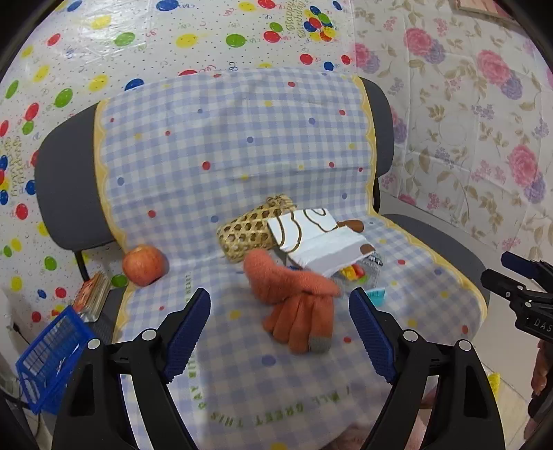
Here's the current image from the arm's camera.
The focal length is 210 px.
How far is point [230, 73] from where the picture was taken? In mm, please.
That's 307 mm.
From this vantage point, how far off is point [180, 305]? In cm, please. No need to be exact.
About 28 cm from the camera.
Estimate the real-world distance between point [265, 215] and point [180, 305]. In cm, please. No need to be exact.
I get 20 cm.
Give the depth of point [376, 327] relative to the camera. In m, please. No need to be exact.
0.08 m, roughly.
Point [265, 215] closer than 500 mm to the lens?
Yes
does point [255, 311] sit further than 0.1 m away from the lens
Yes
